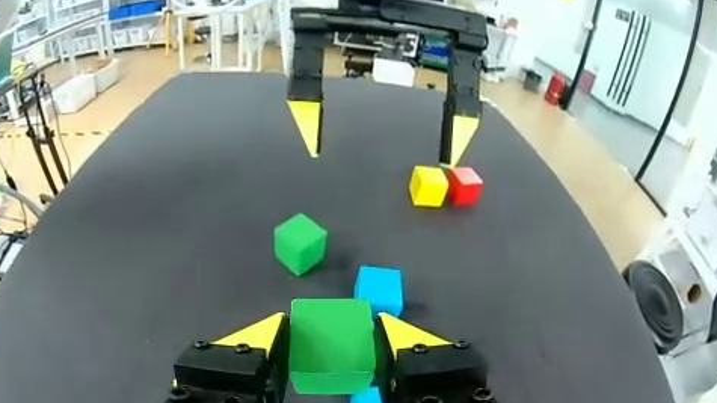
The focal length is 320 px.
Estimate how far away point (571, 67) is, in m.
3.35
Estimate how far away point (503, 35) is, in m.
3.69
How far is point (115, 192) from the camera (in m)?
0.28
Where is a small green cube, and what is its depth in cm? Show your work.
Pixel: (298, 236)
Opposite edges: (281, 224), (318, 262)
Span in the image = √((318 - 281)² + (262 - 224)²) = 53 px
Real span ≈ 4.1 cm
Distance = focal length × real span / span in the image = 320 × 4.1 / 53 = 24.8 cm
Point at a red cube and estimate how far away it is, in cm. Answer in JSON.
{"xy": [465, 183], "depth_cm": 32.0}
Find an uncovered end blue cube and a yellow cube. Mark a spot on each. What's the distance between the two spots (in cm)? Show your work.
Uncovered end blue cube: at (379, 284), depth ≈ 21.1 cm
Yellow cube: at (429, 181), depth ≈ 31.2 cm
Gap in the image plane ≈ 9.8 cm
Depth gap = 31.2 - 21.1 = 10.1 cm
Total distance = √(gap in the image plane² + depth gap²) = √(9.8² + 10.1²) = 14.1 cm
